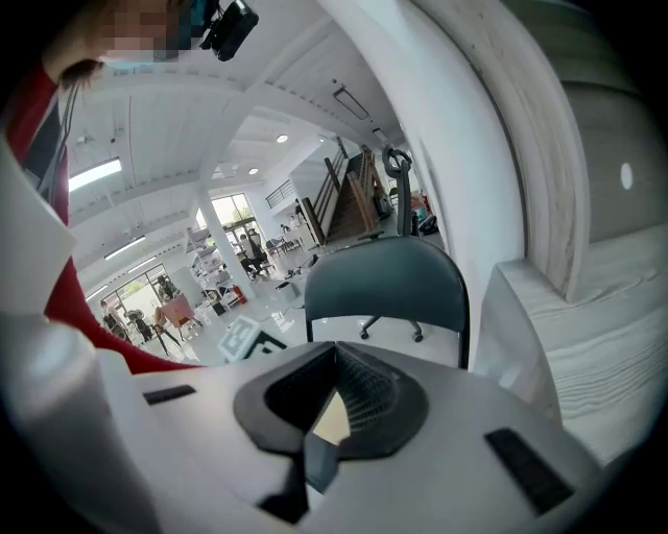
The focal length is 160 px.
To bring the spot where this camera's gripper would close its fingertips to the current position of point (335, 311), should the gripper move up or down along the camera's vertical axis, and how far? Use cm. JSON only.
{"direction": "down", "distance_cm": 6.8}

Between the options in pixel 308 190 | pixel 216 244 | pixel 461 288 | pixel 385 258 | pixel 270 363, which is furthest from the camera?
pixel 308 190

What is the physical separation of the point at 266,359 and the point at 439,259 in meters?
0.29

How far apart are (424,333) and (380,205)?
335.4 cm

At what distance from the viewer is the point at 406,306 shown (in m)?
0.29

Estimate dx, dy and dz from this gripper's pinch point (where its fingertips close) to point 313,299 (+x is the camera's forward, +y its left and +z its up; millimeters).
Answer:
(338, 56, -47)

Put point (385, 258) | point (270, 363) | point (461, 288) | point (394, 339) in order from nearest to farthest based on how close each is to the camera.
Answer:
1. point (270, 363)
2. point (461, 288)
3. point (385, 258)
4. point (394, 339)

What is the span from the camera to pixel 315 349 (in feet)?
0.30

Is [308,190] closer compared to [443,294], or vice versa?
[443,294]

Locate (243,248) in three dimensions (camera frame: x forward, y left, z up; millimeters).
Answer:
(3097, 1963, 350)

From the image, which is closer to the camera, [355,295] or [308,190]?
[355,295]

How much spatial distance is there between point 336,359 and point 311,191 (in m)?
4.00

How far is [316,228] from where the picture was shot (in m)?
3.54

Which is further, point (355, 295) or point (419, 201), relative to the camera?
point (419, 201)

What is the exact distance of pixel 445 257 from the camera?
0.25 metres

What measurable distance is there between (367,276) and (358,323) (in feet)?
3.40

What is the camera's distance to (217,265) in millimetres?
2845

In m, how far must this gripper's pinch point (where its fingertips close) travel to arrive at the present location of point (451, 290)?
0.24

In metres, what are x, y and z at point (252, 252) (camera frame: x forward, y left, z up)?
(3.135, 1.778, 0.259)

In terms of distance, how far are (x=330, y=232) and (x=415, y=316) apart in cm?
369.3

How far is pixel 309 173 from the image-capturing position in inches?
142.23

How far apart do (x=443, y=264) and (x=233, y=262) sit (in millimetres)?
3231

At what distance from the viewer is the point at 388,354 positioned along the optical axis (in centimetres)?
8.3

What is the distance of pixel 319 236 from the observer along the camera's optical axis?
11.777ft

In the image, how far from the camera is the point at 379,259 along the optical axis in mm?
322

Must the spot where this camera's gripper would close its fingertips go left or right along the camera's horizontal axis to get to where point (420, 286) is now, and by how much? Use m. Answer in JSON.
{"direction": "right", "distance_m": 0.164}

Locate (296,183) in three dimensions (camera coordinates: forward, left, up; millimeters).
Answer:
(3315, 878, 1875)
